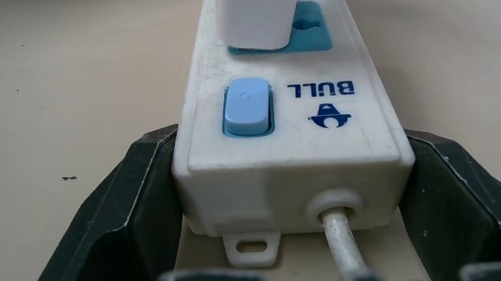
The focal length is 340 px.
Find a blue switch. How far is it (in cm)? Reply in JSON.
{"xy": [247, 97], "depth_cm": 8.4}
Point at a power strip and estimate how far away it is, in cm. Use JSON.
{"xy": [334, 149], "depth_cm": 7.6}
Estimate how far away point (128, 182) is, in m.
0.07
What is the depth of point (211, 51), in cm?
10.4
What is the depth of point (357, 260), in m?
0.07
